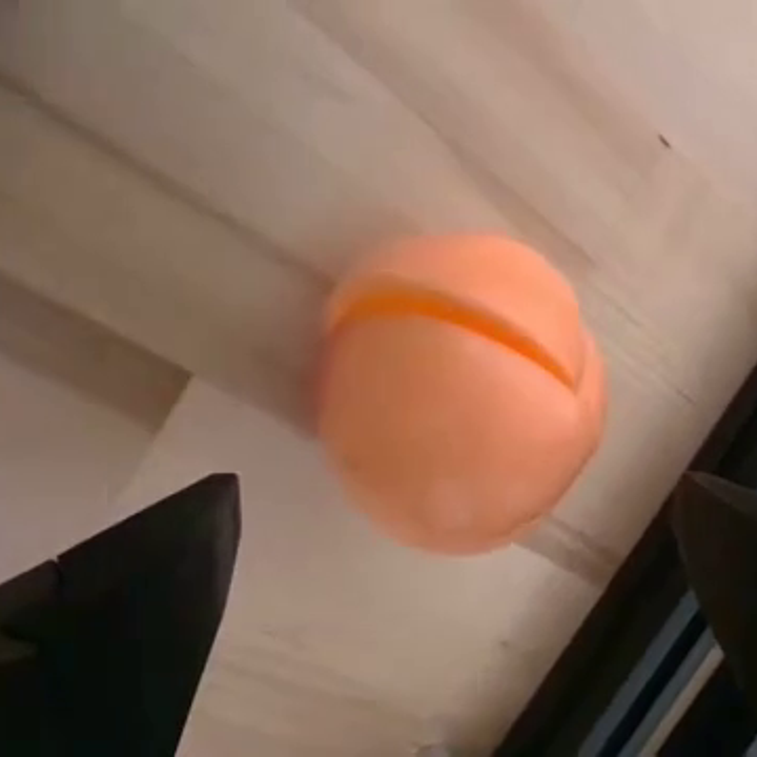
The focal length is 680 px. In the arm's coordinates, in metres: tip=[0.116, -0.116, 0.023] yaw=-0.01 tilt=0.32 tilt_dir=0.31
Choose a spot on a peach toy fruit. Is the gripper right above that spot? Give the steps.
Peach toy fruit: pixel (459, 390)
Going straight down, the gripper lands at: (468, 499)
Offset right in the picture ≈ -0.005 m
Offset up in the picture ≈ 0.021 m
Picture right, in the arm's axes = (cos(yaw), sin(yaw)) = (cos(-0.01), sin(-0.01)) = (1.000, -0.010)
Picture up, in the arm's axes = (-sin(yaw), cos(yaw)) = (0.010, 1.000)
Move = offset right * picture right + offset up * picture up = -0.005 * (1.000, -0.010) + 0.021 * (0.010, 1.000) = (-0.005, 0.021) m
New position = tip + move = (0.116, -0.116) + (-0.005, 0.021) = (0.111, -0.095) m
Length of the move = sqrt((-0.005)^2 + 0.021^2) = 0.022 m
Lined up (within 0.02 m)? 0.022 >= 0.02, so no
